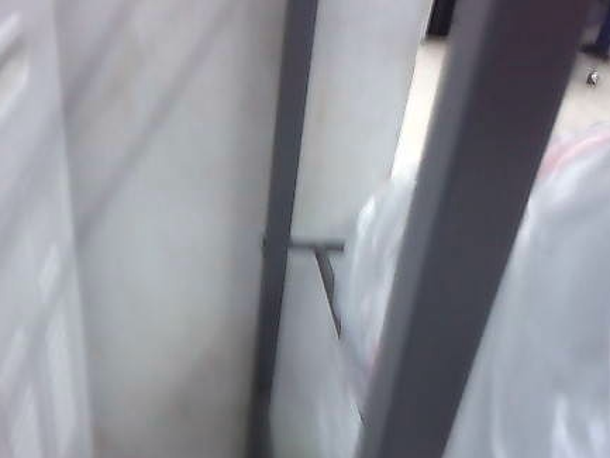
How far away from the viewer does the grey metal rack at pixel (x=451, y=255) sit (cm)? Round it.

14 cm, roughly.

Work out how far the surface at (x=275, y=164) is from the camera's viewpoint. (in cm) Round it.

About 48 cm.

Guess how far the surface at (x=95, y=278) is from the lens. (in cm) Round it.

The surface at (x=95, y=278) sits about 54 cm away.

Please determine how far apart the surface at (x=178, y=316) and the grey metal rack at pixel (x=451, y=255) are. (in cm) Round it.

Close to 46 cm.

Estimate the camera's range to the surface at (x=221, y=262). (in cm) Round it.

Around 54 cm.

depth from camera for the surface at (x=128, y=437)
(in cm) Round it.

Close to 64 cm.

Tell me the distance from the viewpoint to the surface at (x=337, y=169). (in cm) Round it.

Approximately 50 cm.

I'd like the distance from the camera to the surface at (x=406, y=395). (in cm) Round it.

Its depth is about 16 cm.

